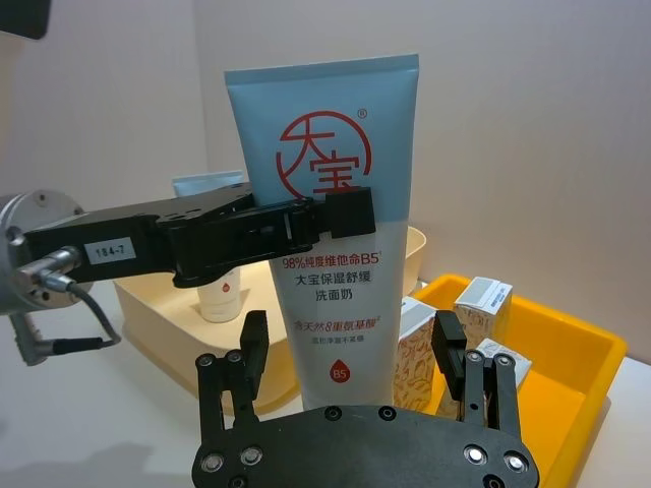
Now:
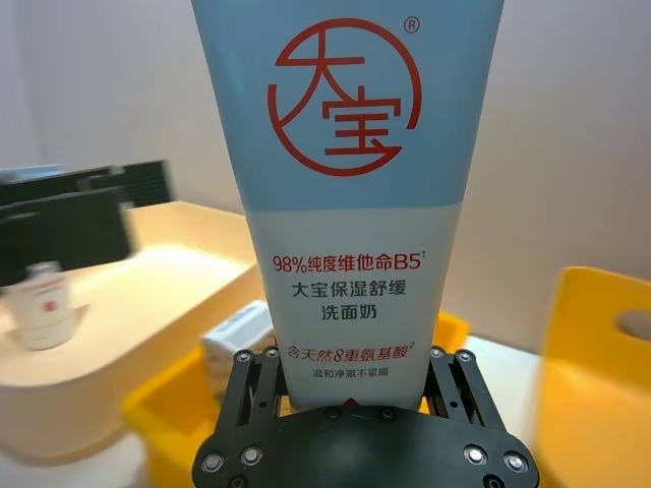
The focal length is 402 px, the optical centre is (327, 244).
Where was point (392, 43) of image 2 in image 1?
moved
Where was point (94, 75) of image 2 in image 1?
hidden
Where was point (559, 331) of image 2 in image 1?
out of view
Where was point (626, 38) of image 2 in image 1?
out of view
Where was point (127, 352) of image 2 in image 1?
hidden
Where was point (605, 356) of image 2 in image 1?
out of view
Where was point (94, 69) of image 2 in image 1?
hidden
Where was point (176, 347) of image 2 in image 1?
hidden
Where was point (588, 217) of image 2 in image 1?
out of view
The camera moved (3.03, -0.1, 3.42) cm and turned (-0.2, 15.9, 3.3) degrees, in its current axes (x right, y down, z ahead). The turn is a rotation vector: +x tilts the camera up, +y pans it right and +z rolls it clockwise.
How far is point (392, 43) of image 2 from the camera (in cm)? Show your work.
Same point in image 1: it moved, so can't triangulate
Estimated depth ~ 7.0 cm
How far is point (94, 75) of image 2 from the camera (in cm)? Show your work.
Same point in image 1: hidden, so can't triangulate
Estimated depth ~ 61.1 cm
